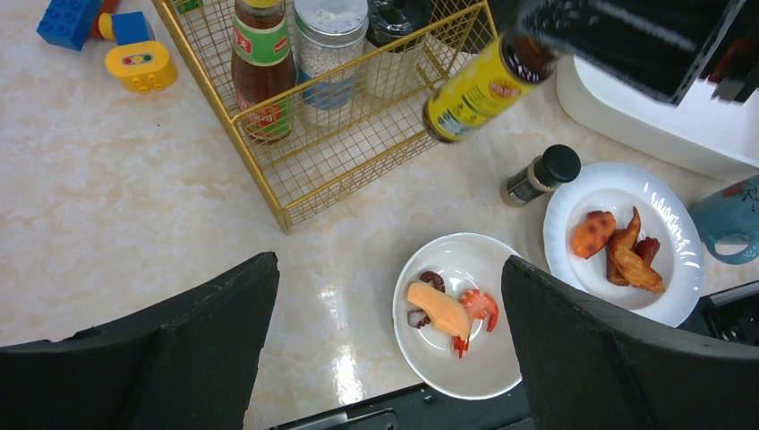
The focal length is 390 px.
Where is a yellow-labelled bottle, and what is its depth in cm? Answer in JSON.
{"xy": [515, 63], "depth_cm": 21.3}
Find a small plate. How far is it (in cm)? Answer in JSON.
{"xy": [612, 187], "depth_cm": 47.5}
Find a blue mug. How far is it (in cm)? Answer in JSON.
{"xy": [726, 214], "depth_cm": 45.8}
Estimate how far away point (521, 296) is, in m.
0.13
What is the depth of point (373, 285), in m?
0.43
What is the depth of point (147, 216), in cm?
40.7
